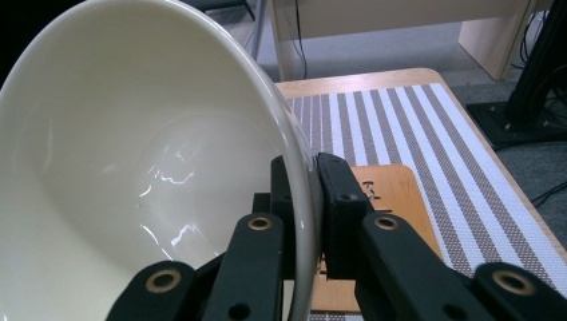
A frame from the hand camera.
(1) How far does the orange wooden coaster at (387, 201) sit from the point at (314, 18) in centimeters? Roughly is fine. Tell me briefly.
Solution: Estimated: 136 cm.
(2) please estimate depth for the orange wooden coaster at (387, 201)
Use centimeters. Roughly is fine. Tell me briefly.
Solution: Maybe 26 cm.
(3) Depth reading at the point at (527, 121) in centimeters? Roughly is fine. Tell me briefly.
Solution: 121 cm.
(4) Please tell me whether the point at (492, 64) or the point at (372, 83) is farther from the camera. Tell me briefly.
Solution: The point at (492, 64), by depth.
(5) Find the real distance, not the image one, between the point at (433, 62) and the point at (372, 83). Use centimeters. Roughly is fine. Tell me briefly.
Solution: roughly 168 cm
(6) How far from the camera would you say the point at (347, 178) is in centimeters? Roughly is fine. Answer in a sentence.
Solution: Its depth is about 9 cm.
